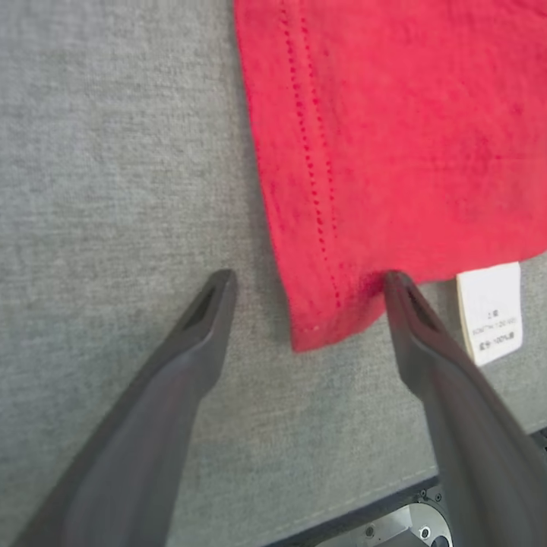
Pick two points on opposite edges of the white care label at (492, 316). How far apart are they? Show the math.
True size ≈ 3.3 cm
Edges: (487, 268), (497, 358)
Size in the image = √((497 - 487)² + (358 - 268)²) = 91 px
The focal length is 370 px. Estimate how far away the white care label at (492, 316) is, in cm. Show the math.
Depth = focal length × true size / size in the image = 370 × 3.3 / 91 = 13.4 cm
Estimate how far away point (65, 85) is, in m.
0.082
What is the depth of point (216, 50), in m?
0.095
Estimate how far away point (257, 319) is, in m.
0.101
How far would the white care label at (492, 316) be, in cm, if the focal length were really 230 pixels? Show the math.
Depth = focal length × true size / size in the image = 230 × 3.3 / 91 = 8.3 cm
